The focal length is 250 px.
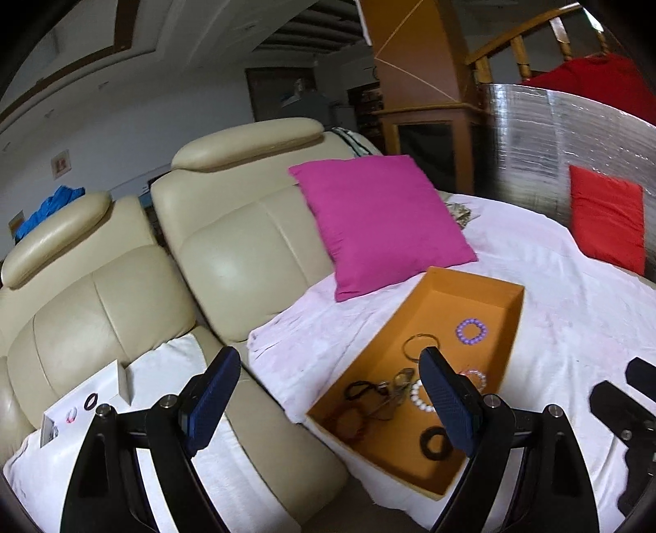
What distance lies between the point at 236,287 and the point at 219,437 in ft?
1.065

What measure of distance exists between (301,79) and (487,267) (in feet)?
15.616

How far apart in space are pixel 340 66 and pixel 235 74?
7.594 feet

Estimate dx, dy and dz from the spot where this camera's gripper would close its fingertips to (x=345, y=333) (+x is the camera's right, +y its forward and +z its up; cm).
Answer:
(3.4, 33.2, -6.1)

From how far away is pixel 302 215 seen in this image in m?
0.610

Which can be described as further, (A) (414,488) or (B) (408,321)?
(B) (408,321)

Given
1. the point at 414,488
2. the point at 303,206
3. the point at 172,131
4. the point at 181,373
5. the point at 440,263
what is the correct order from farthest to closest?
1. the point at 172,131
2. the point at 303,206
3. the point at 440,263
4. the point at 181,373
5. the point at 414,488

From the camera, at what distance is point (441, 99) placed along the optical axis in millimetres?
742

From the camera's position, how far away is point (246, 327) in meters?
0.541

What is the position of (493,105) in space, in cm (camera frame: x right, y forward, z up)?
(73.7, 72.6, 78.3)

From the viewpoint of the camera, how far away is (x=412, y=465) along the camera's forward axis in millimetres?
237

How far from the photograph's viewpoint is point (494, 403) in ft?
0.219

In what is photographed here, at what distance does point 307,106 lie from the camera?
3566 mm

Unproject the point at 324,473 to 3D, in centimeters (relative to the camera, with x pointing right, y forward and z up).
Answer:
(-0.5, 28.5, -27.5)

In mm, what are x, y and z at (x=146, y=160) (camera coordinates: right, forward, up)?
(-2642, 2671, 1774)

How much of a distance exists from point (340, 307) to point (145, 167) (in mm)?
3852

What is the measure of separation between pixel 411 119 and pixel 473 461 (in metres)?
1.172

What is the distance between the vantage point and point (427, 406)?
291mm

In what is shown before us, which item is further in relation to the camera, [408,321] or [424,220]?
[424,220]

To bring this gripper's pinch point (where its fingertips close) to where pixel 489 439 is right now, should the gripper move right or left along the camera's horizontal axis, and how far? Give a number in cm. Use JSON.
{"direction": "right", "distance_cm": 4.9}

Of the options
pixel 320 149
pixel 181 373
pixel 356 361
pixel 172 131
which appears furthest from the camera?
pixel 172 131

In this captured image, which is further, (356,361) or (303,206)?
(303,206)

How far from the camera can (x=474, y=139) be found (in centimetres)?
80.7

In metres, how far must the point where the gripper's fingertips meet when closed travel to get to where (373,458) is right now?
0.238

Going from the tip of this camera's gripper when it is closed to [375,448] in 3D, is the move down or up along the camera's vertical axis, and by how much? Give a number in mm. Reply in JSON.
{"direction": "down", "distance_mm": 181}

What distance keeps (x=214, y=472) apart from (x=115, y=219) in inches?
28.31

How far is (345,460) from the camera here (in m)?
0.307
